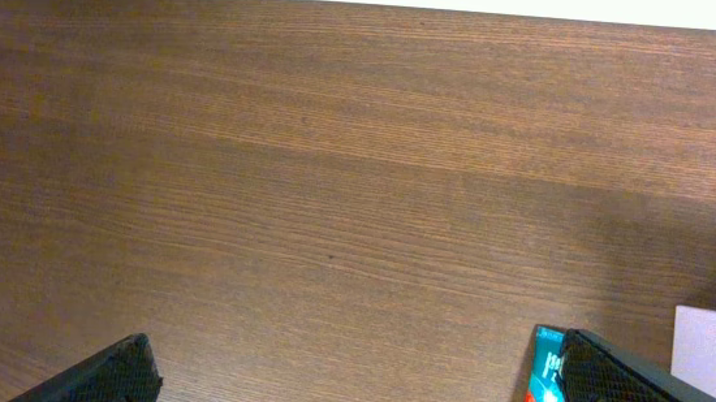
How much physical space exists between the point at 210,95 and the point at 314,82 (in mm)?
103

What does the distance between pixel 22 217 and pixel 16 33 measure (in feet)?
0.654

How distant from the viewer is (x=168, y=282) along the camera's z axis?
15.27 inches

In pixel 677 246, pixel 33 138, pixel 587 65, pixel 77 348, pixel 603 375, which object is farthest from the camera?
pixel 33 138

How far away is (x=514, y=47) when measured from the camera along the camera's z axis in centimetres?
37.6

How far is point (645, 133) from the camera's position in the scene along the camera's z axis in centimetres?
35.1

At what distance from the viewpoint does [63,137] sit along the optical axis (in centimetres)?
42.4

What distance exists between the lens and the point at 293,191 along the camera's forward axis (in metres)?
0.385

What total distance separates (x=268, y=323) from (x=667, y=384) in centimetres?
33.9

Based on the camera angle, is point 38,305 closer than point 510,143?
No

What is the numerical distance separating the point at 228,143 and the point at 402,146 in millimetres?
163

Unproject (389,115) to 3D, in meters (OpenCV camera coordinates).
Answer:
(0.029, -0.078, 0.383)

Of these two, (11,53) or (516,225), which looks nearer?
(516,225)

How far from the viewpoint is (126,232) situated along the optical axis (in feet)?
1.314

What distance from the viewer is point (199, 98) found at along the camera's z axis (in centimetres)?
41.0

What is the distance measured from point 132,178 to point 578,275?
41.2 centimetres

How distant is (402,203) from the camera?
1.216 feet

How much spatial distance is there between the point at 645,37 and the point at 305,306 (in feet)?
1.243

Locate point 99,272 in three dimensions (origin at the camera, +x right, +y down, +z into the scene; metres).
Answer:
(-0.244, 0.068, 0.398)

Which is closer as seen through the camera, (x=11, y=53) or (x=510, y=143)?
(x=510, y=143)

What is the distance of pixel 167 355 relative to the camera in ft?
1.242

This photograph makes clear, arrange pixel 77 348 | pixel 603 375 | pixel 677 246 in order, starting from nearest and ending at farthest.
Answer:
pixel 603 375 → pixel 677 246 → pixel 77 348

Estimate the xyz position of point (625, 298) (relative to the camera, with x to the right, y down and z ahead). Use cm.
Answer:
(21.6, 7.9, 33.5)
